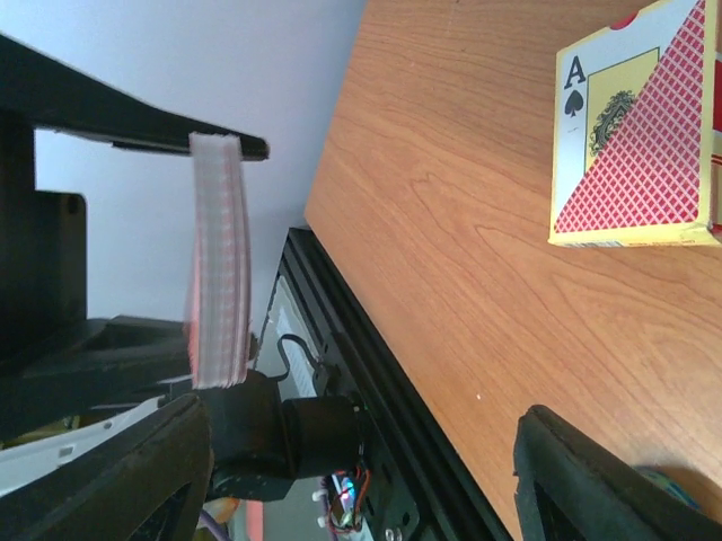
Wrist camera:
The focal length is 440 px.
Prompt: Should you shift left or right to be lined up with the yellow card box at (637,117)?
Response: Right, I think.

Prompt: What is the remaining forward travel for the fingers to reach the yellow card box at (637,117)?
Response: 10.9 centimeters forward.

Prompt: I want to point straight at the yellow card box at (637,117). In my camera view, up or down?
Response: I'd say up.

